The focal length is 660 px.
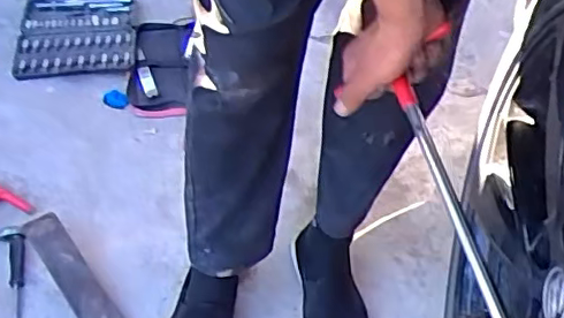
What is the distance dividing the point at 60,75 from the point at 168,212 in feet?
1.35

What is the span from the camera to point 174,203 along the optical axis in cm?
106.3

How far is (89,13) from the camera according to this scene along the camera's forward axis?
4.588 feet

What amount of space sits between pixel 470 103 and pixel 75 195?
77.6cm

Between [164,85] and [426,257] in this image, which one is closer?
[426,257]

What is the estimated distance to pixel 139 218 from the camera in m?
1.03

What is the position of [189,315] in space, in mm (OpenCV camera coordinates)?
(-124, 209, 888)

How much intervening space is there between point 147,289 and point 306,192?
31.6 cm

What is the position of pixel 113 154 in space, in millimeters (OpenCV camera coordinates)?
(-293, -7, 1144)

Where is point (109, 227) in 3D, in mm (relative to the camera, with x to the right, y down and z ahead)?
(-267, 106, 1023)

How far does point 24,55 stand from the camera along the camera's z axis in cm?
129.6

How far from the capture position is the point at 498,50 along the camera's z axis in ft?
4.54

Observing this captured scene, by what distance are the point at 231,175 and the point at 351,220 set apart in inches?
8.13

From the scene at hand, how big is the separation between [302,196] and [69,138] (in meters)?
0.43

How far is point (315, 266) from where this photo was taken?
0.91m

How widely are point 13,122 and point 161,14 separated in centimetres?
40.2

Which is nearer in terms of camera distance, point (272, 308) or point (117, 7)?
point (272, 308)

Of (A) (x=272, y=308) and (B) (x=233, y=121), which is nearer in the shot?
(B) (x=233, y=121)

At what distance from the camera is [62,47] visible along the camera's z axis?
130.9 cm

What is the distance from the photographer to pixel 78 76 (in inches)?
49.88

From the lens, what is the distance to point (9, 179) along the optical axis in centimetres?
110.3

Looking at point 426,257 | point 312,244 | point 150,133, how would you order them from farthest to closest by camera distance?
point 150,133, point 426,257, point 312,244

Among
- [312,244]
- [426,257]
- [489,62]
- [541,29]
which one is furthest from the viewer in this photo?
[489,62]
